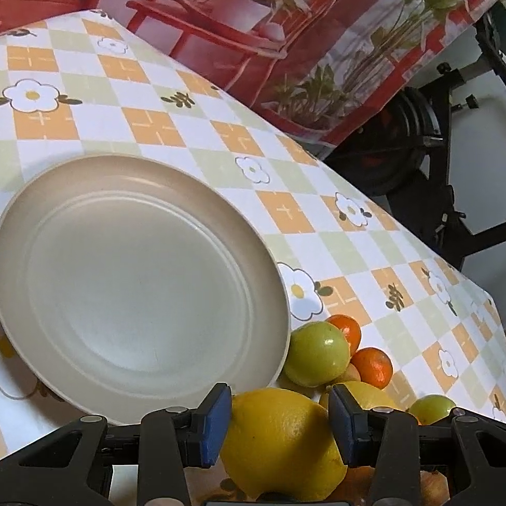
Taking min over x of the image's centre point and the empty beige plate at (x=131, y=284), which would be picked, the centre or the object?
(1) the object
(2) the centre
1

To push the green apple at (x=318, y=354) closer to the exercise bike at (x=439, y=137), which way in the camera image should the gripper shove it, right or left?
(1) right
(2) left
1

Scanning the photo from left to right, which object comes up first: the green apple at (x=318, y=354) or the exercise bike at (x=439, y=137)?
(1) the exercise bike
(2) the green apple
2

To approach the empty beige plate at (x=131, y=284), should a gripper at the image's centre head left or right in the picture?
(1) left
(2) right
1

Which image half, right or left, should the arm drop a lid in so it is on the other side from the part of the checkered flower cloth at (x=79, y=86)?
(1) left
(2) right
2

